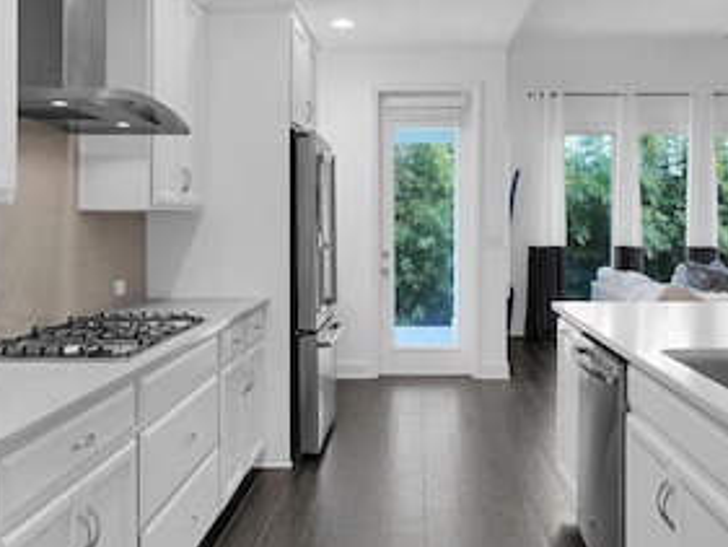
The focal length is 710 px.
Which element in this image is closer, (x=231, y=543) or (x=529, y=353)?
(x=231, y=543)

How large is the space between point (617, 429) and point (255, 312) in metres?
1.87

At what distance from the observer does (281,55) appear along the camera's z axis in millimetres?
3613

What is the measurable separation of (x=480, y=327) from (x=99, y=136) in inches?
140

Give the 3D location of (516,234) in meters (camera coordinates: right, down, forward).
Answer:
(1.55, -0.41, 7.11)

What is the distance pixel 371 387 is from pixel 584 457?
2.93 m

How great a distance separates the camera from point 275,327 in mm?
3742

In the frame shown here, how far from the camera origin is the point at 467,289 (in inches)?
224

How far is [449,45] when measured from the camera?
18.1 feet

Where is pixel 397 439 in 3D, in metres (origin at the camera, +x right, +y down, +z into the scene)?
(0.21, 0.94, 4.20)

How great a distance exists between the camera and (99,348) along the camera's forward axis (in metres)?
2.13

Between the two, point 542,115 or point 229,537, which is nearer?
point 229,537

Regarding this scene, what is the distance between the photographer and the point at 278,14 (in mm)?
3606

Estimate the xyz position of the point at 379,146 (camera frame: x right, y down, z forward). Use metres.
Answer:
(0.14, -1.04, 5.71)

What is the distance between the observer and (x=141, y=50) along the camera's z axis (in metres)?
2.82

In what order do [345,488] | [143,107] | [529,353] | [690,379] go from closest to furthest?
[690,379]
[143,107]
[345,488]
[529,353]

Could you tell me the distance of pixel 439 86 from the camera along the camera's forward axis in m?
5.56

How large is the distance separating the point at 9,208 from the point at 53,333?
447mm

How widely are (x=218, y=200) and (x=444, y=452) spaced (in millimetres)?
1804

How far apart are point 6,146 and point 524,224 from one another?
19.4ft

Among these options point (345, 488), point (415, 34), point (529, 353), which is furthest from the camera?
point (529, 353)

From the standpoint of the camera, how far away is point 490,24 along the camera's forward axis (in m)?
4.94

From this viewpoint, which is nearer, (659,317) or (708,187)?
(659,317)
